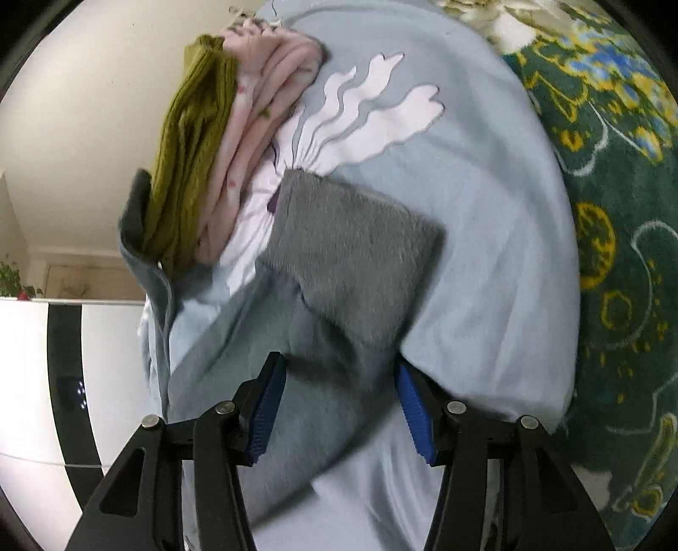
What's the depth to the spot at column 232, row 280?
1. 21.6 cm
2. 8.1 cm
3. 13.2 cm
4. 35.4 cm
1
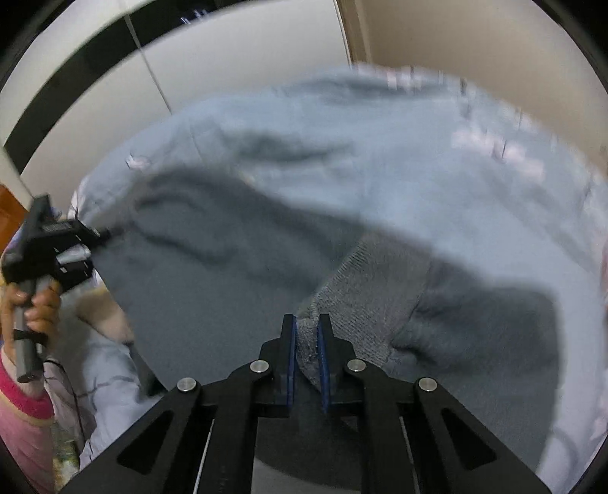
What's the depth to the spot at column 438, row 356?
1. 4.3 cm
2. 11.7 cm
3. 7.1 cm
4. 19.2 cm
2
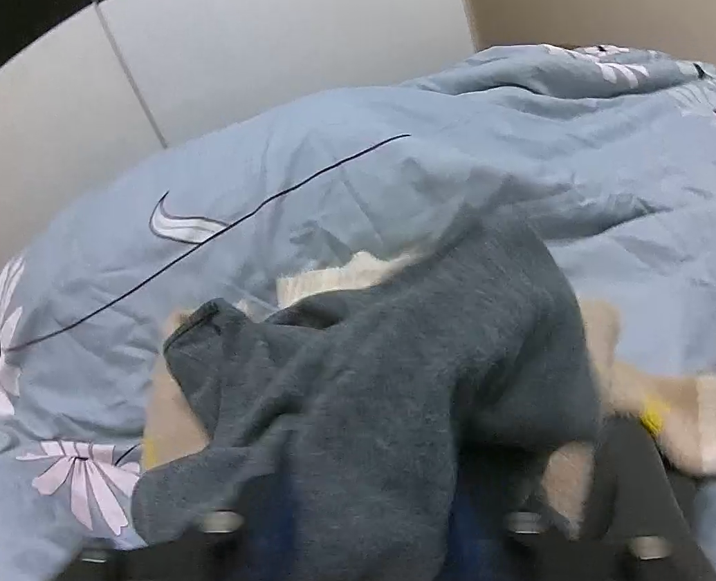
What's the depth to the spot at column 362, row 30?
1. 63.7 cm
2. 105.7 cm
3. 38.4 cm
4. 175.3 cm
2
